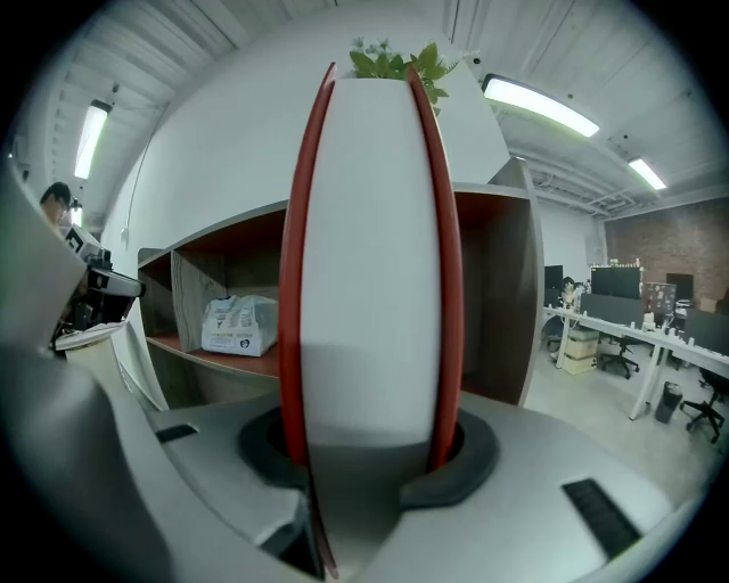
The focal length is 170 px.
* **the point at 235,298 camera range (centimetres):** 29.9
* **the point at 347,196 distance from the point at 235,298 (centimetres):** 35.4
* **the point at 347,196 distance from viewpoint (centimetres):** 6.1
